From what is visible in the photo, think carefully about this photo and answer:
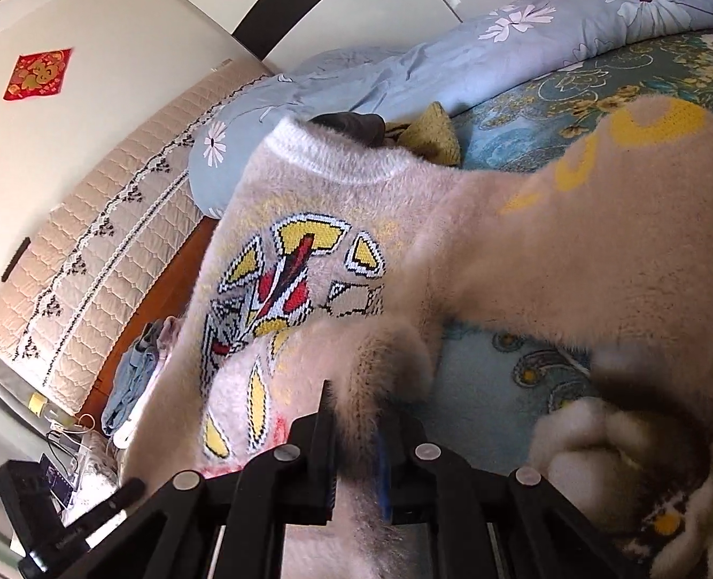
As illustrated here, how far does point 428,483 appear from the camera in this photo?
69 mm

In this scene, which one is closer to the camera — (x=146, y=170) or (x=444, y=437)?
(x=444, y=437)

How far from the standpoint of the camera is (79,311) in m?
0.749

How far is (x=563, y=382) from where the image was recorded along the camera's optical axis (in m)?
0.133

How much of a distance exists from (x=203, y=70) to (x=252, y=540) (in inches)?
75.23

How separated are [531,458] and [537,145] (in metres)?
0.278

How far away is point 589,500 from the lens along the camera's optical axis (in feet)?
0.282

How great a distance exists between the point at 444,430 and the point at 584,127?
292mm

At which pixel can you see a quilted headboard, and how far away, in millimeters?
(92, 268), 799 millimeters

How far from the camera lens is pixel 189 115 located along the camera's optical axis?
3.646 feet

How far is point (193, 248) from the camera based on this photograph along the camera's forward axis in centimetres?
105.4

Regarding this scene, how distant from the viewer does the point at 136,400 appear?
1.789 feet

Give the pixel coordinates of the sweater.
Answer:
[343,225]

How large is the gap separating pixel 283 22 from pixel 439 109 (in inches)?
63.94

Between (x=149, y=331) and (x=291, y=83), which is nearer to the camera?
(x=149, y=331)

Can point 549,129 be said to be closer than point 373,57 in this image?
Yes

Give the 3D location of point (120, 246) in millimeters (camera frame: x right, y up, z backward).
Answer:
(-767, 149, -870)

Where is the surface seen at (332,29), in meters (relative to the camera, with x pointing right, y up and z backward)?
(-0.116, 1.339, -1.302)

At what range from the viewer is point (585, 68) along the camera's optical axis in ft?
0.918
